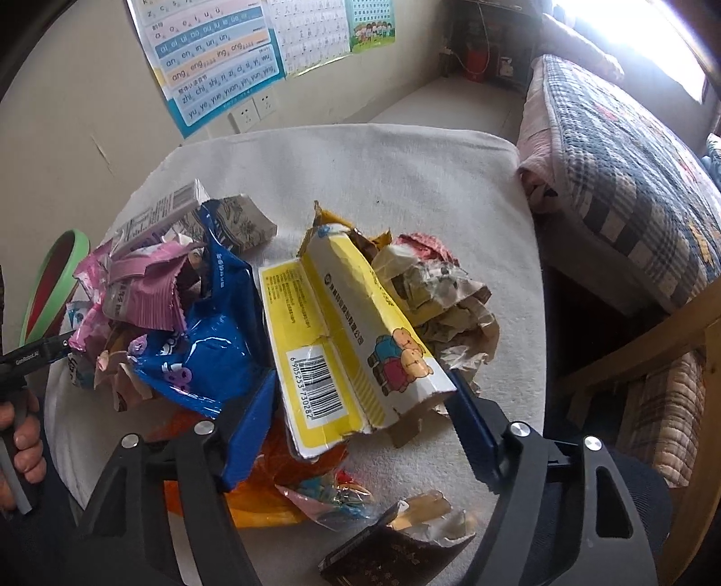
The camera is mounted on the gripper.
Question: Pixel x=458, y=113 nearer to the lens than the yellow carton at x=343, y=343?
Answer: no

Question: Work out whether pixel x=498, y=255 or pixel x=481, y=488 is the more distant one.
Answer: pixel x=498, y=255

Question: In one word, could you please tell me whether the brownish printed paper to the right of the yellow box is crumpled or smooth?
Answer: Crumpled

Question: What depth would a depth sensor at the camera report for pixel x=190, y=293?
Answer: 11.6 centimetres

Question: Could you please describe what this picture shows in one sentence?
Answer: A gripper reaches over a cloth-covered table scattered with empty packaging and crumpled paper, with a bed in the background and educational posters on the wall.

